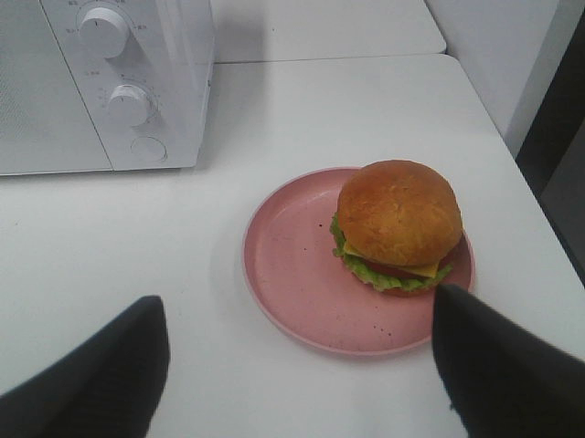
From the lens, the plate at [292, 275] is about 0.397 m away.
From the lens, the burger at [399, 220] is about 0.323 m away.
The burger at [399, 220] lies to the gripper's right.
